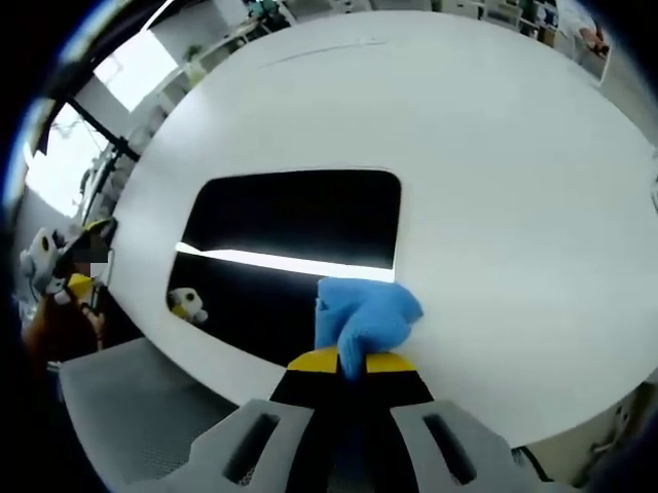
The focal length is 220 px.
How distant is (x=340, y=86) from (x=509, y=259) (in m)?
0.277

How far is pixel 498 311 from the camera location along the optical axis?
114 millimetres

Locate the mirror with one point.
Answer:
[293, 221]

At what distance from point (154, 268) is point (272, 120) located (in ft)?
0.825

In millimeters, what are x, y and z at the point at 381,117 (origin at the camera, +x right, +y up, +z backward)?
(42, 137, -190)

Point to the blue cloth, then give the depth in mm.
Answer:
(366,310), 100 mm

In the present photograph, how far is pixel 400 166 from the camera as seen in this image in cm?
16.5

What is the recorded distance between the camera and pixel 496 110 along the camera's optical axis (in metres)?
0.164

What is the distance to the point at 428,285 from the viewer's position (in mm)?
132

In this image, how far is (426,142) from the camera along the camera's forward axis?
0.552 feet

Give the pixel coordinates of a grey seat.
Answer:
(134, 401)

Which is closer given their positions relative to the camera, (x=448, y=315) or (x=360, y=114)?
(x=448, y=315)

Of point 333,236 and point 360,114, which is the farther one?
point 360,114

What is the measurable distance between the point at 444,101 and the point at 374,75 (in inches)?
4.34

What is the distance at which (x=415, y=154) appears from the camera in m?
0.166

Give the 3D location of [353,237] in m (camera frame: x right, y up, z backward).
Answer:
(0.009, 0.009, -0.151)

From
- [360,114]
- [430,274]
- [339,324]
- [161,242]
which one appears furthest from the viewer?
[161,242]

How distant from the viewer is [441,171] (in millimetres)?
156

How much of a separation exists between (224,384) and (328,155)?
22.6cm

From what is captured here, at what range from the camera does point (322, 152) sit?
0.191 m
